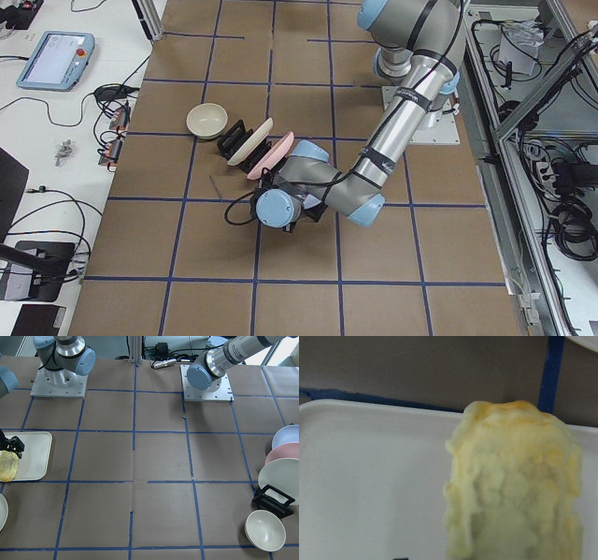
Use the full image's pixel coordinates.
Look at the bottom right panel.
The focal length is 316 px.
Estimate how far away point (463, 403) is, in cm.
19.0
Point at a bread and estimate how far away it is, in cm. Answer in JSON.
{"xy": [510, 510], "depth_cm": 14.7}
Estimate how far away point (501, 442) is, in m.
0.147
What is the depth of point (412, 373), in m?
0.188
